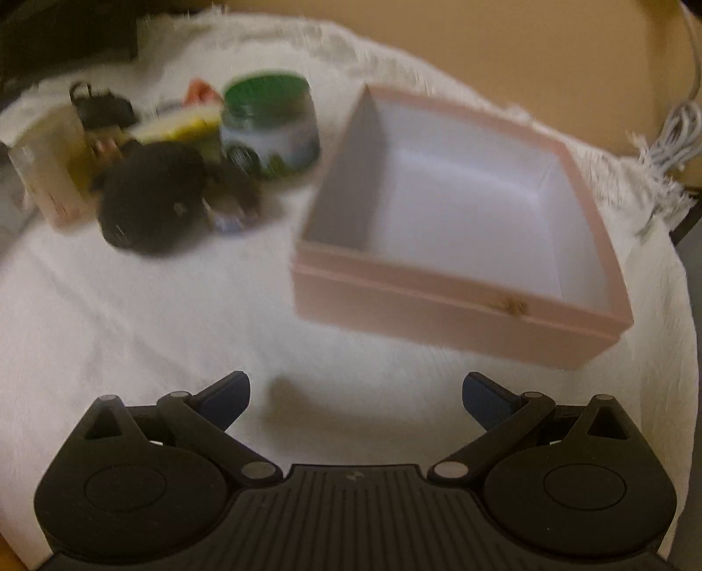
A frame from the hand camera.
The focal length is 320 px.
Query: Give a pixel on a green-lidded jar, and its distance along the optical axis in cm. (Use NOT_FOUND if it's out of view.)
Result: (270, 127), 19.2 cm
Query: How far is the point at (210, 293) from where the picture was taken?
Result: 20.1 cm
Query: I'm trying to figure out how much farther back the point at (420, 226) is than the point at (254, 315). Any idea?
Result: 5.4 cm
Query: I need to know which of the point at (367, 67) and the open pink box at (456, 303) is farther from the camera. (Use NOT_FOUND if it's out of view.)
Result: the point at (367, 67)
